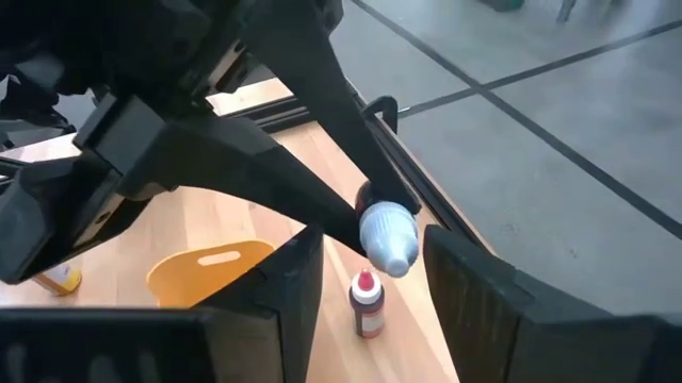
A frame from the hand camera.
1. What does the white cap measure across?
The white cap: about 18 mm.
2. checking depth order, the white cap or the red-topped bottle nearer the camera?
The white cap is closer to the camera.
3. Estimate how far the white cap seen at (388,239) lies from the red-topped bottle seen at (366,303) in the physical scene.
About 240 mm.
